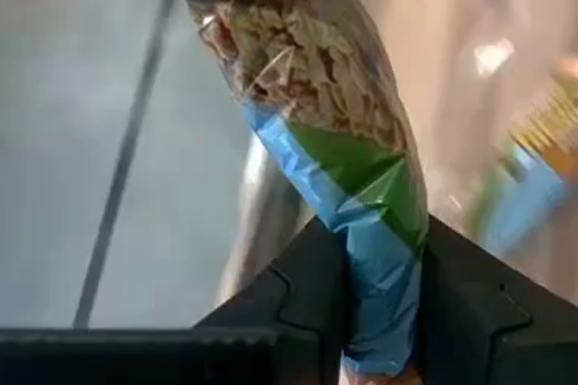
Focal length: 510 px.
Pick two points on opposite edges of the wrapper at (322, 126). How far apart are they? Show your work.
Actual size ≈ 2.5 cm
Edge pixels: (268, 150), (397, 95)
Size in the image = sqrt((397 - 268)^2 + (150 - 95)^2) = 140 px
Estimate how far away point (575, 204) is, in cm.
21.5
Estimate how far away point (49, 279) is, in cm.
177.5
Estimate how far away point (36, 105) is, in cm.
212.8
